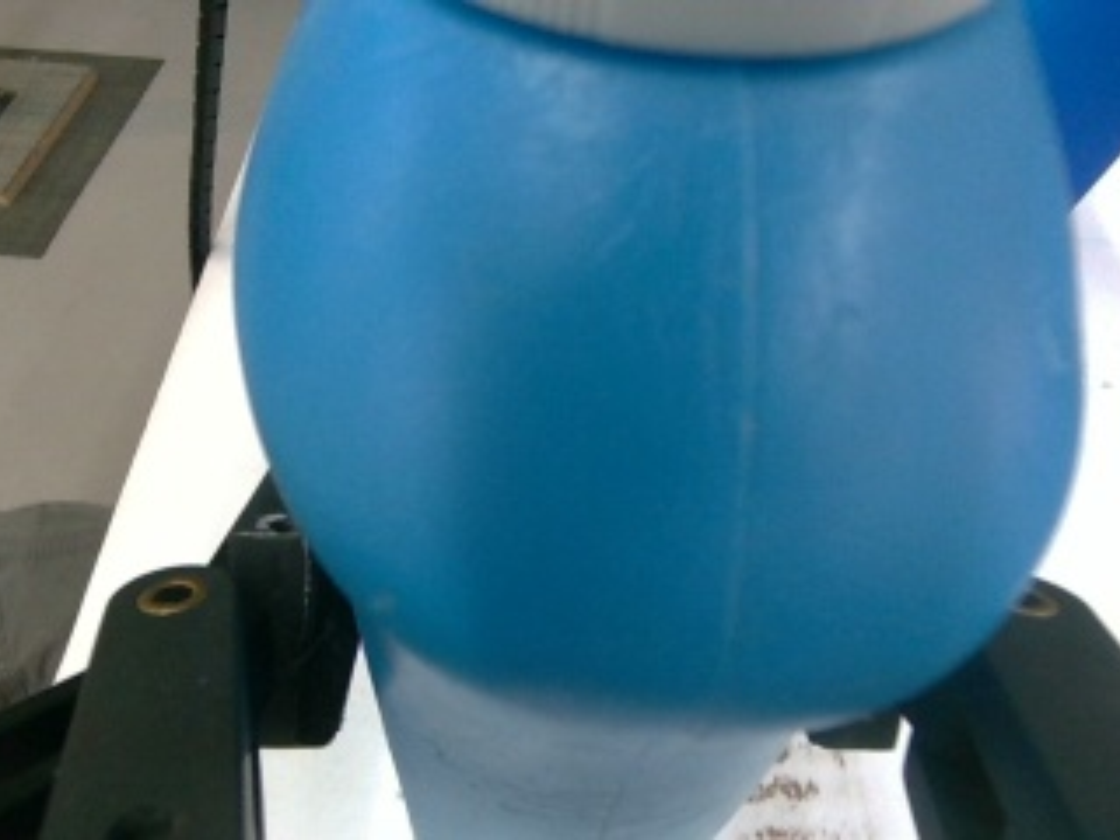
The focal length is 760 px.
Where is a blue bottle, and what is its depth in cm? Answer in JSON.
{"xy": [659, 306], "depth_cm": 4.7}
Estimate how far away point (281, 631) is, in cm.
7.9
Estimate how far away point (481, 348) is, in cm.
4.9
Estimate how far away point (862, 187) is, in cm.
4.6
